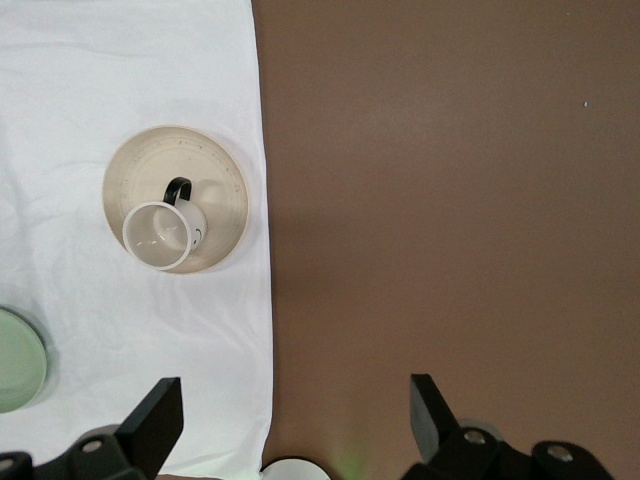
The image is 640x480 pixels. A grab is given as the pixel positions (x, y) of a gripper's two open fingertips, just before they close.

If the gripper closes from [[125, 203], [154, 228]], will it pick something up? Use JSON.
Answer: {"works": true}

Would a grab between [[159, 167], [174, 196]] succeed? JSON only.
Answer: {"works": false, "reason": "finger_hits_object"}

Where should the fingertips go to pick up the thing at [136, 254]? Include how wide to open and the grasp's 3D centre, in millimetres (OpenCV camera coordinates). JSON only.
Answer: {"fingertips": [[155, 192], [163, 212]], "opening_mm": 30, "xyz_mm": [-232, -55, 548]}

